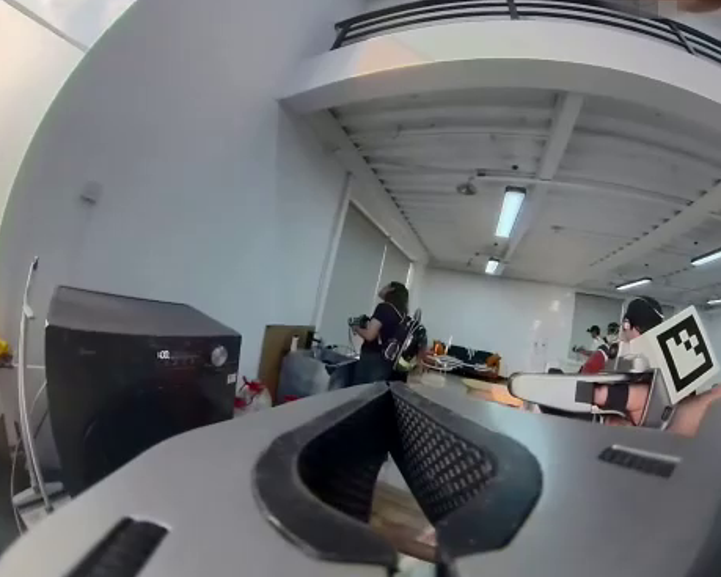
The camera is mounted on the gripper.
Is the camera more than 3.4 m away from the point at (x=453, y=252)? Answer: Yes.
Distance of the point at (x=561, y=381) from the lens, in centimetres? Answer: Estimated at 16.1 cm.
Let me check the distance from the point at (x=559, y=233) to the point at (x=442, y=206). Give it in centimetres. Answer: ~198.7 cm
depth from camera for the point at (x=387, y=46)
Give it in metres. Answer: It's roughly 1.101 m from the lens.
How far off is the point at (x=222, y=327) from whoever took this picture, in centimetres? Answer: Around 84.7 cm.
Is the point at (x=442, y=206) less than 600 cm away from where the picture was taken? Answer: Yes.
